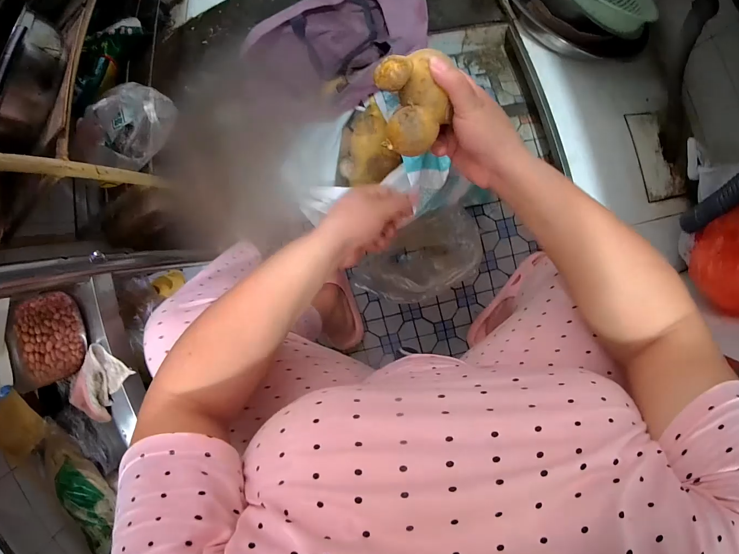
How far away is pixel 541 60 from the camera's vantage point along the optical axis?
527mm

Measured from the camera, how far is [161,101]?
0.486 meters

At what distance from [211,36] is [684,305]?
3.321ft

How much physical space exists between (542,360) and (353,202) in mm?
258

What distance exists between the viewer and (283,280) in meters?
0.292

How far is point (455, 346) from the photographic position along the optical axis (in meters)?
0.725

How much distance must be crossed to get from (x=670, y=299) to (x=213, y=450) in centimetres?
35.4

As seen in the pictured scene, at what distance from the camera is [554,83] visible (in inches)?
20.91

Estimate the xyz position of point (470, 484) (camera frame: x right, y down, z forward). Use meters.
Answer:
(0.048, 0.105, 0.141)

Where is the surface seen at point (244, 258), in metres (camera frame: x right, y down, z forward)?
(-0.183, -0.027, 0.472)

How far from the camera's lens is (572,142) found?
54.4cm

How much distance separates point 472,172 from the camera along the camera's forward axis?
0.282m

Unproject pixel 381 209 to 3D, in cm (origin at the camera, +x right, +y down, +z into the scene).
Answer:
(1.2, -7.0, 34.4)

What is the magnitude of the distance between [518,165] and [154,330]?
0.400m

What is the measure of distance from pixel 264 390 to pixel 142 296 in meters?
0.445

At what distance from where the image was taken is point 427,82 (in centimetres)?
24.0

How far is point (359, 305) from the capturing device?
745 mm

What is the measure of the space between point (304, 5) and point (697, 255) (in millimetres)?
754
